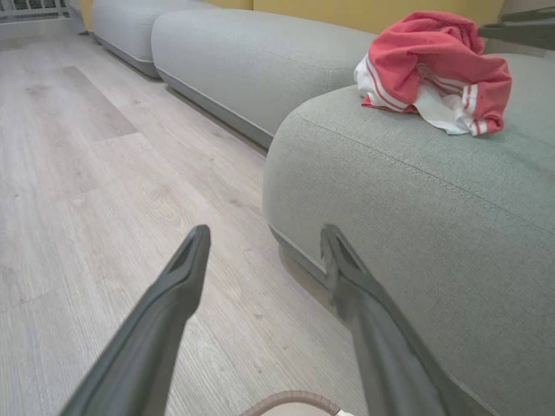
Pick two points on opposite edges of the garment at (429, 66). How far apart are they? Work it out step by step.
Real span ≈ 18.3 cm
Endpoints: (370, 47), (509, 93)
Span in the image = √((509 - 370)² + (93 - 47)²) = 146 px
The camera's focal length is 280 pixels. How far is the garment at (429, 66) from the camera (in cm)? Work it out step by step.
Depth = focal length × real span / span in the image = 280 × 18.3 / 146 = 35.1 cm
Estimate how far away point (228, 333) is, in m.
0.503
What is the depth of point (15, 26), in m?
2.452
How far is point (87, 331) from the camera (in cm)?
48.8
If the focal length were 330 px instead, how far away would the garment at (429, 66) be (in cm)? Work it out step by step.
Depth = focal length × real span / span in the image = 330 × 18.3 / 146 = 41.4 cm
